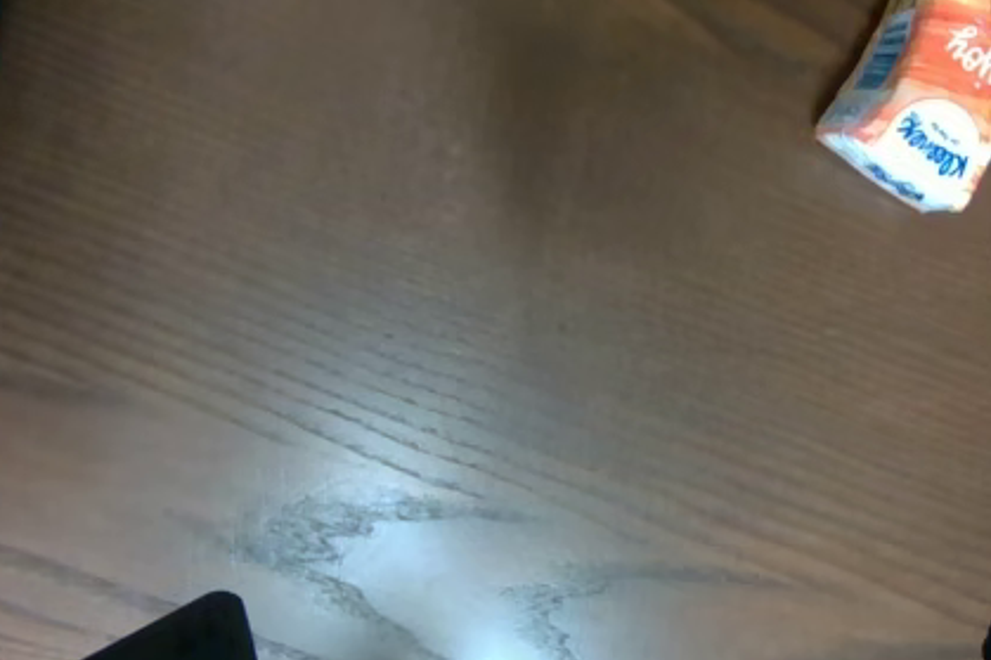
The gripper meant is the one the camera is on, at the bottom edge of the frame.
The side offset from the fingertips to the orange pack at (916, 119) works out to 9.8 centimeters to the right.
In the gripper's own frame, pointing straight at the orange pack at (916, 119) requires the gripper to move up.
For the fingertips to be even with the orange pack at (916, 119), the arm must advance 18.6 centimeters.
